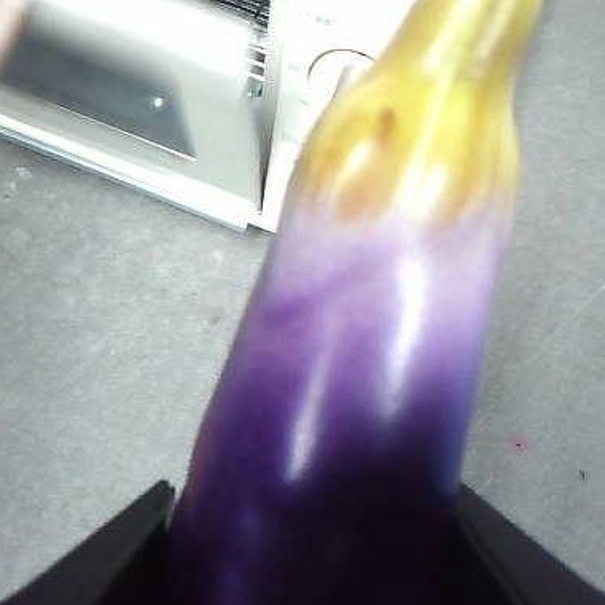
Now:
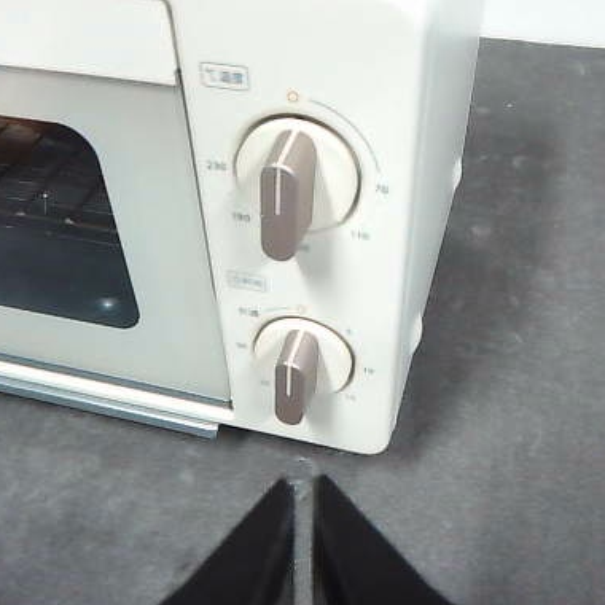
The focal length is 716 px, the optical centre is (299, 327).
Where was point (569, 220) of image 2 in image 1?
[541, 73]
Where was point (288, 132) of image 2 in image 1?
[355, 66]
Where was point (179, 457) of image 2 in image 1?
[211, 240]
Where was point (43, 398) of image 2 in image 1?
[107, 178]
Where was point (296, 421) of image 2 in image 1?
hidden
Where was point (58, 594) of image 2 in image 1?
[128, 326]
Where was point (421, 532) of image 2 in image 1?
hidden
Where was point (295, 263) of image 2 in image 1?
hidden
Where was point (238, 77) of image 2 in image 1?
[327, 22]
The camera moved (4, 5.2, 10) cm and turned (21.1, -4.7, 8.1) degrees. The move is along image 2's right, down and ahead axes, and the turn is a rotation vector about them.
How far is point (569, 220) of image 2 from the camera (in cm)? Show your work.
In image 1: (541, 73)
Lens distortion: small
Without the rotation = (541, 73) rotated by (-21.1, 4.7, -8.1) degrees = (571, 309)
Parallax in y = 309 − 220 = 89 px
Pixels from centre = 309 − 327 = -18 px
Depth = (focal length × move down − pixels from centre × move ahead) ÷ parallax = (716 × 5.2 − (-18) × 10) ÷ 89 = (3723.2 − (-180)) ÷ 89 = 3903.2 ÷ 89 = 43.9 cm
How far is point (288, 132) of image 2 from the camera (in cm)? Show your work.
In image 1: (355, 66)
Lens distortion: small
Without the rotation = (355, 66) rotated by (-21.1, 4.7, -8.1) degrees = (392, 330)
Parallax in y = 330 − 132 = 198 px
Pixels from centre = 330 − 327 = 3 px
Depth = (focal length × move down − pixels from centre × move ahead) ÷ parallax = (716 × 5.2 − 3 × 10) ÷ 198 = (3723.2 − 30) ÷ 198 = 3693.2 ÷ 198 = 18.7 cm
